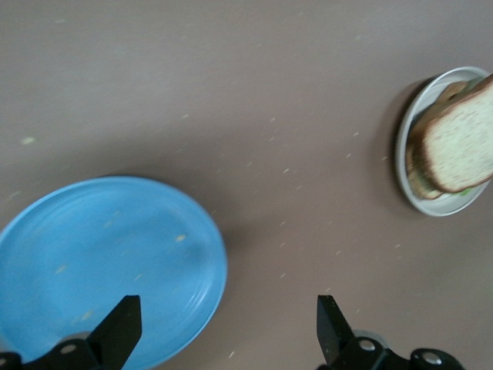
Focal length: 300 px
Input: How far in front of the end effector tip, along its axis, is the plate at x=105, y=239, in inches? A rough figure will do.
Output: 4 in
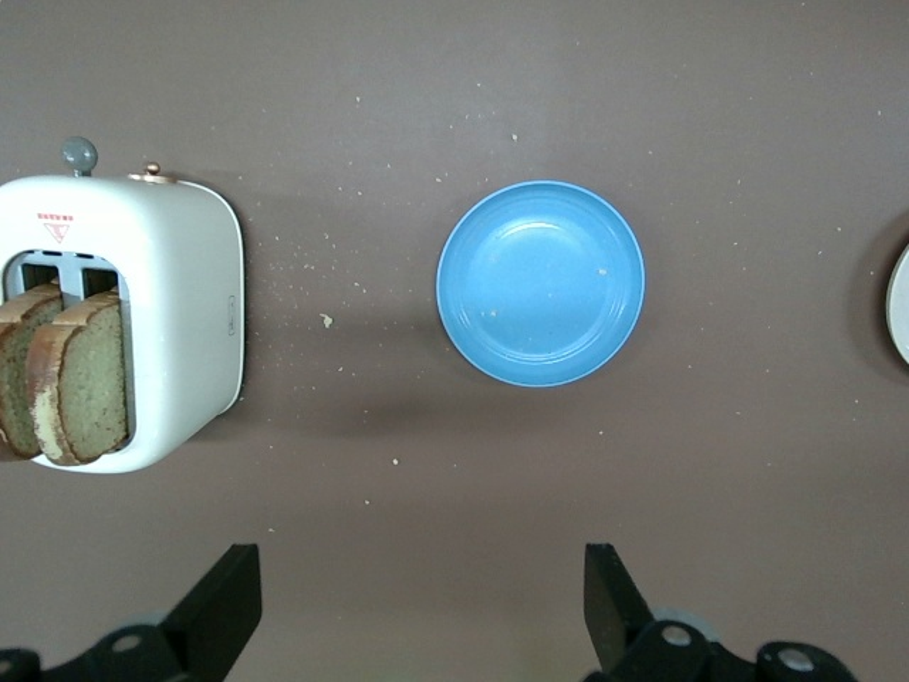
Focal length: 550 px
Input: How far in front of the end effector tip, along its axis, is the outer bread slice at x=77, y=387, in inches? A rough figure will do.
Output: 7 in
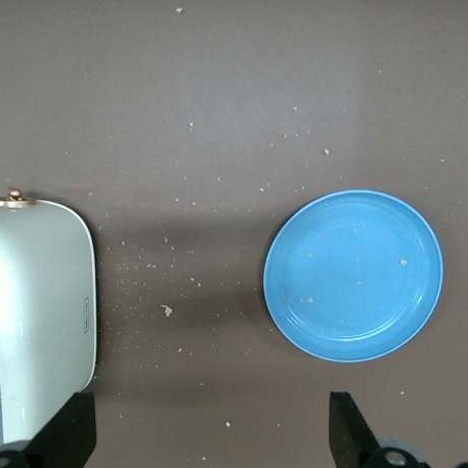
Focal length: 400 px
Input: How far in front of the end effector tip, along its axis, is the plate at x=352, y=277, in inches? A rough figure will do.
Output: 12 in
